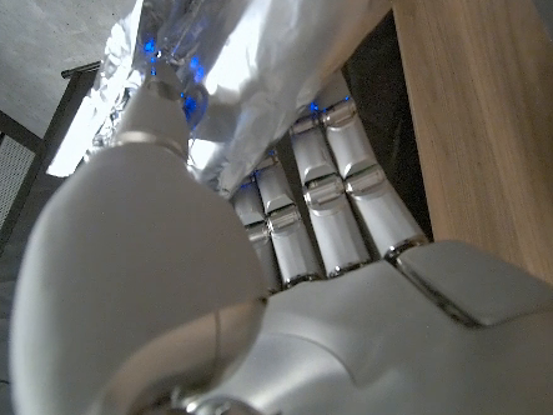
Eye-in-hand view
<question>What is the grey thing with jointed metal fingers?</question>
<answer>A robotic hand</answer>
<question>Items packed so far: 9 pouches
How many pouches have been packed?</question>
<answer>9 pouches</answer>
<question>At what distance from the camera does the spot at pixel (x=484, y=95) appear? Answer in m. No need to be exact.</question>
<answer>0.28 m</answer>
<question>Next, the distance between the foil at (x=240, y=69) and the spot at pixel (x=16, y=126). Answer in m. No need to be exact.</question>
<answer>1.62 m</answer>
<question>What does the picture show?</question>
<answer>A silver-grey robotic hand is gripping a shiny, crinkled silver item beside a wooden surface.</answer>
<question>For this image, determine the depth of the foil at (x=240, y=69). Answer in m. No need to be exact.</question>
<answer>0.10 m</answer>
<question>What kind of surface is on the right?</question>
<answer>A light brown wooden surface runs along the right side.</answer>
